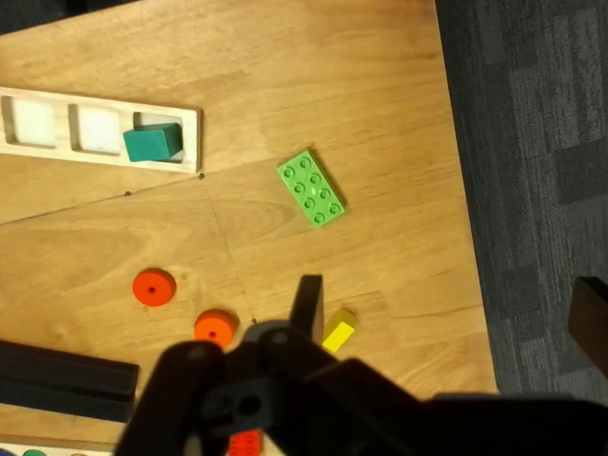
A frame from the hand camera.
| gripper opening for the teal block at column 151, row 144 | 2.9 cm |
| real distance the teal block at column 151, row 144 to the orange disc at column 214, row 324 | 17.6 cm |
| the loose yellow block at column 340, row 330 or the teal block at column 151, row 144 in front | the teal block |
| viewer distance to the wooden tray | 38.3 cm |
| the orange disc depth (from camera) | 44.2 cm |
